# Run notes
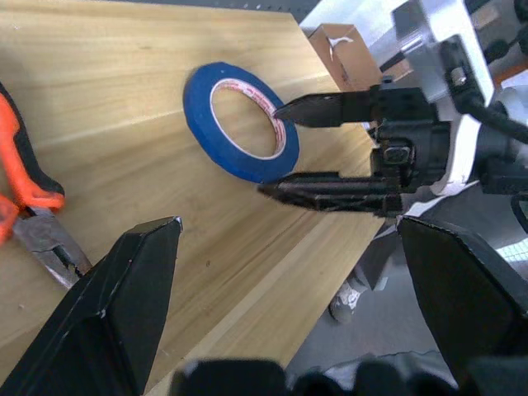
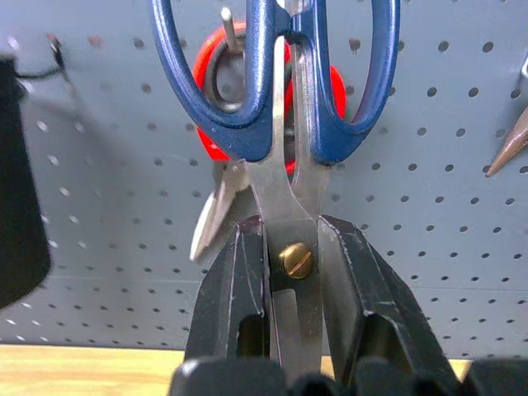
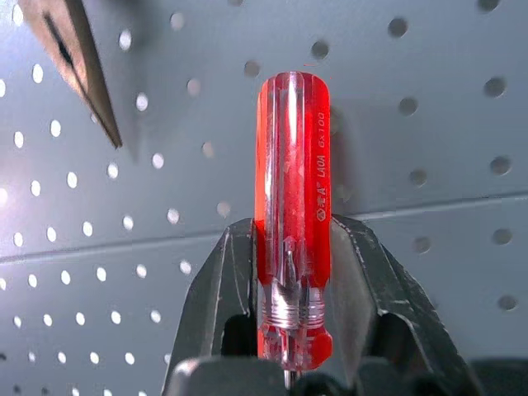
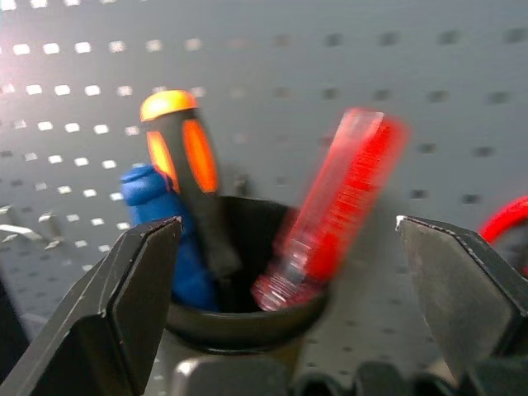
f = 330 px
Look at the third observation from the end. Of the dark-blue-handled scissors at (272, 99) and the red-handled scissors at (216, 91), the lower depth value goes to the dark-blue-handled scissors.
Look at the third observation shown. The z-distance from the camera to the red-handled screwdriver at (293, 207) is 0.094 meters.
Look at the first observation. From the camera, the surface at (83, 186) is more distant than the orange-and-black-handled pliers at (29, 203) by 0.031 meters.
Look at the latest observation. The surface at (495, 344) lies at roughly 0.065 meters from the camera.
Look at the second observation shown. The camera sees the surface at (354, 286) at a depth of 0.068 meters.
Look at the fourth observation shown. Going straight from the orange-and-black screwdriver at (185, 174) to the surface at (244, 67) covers 0.080 meters.
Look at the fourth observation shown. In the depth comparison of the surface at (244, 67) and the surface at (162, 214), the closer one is the surface at (162, 214).
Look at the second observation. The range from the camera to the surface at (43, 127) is 0.212 meters.
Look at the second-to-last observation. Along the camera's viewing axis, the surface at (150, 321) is 0.163 meters out.
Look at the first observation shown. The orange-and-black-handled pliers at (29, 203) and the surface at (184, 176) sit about 0.092 meters from each other.
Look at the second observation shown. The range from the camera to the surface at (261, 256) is 0.077 meters.
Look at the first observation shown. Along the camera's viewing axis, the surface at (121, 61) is 0.218 meters out.
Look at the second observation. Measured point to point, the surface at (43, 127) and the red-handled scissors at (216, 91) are 0.124 meters apart.
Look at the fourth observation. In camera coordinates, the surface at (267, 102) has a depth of 0.188 meters.
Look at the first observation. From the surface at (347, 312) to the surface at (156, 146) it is 0.943 meters.
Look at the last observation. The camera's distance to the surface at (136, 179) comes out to 0.133 meters.
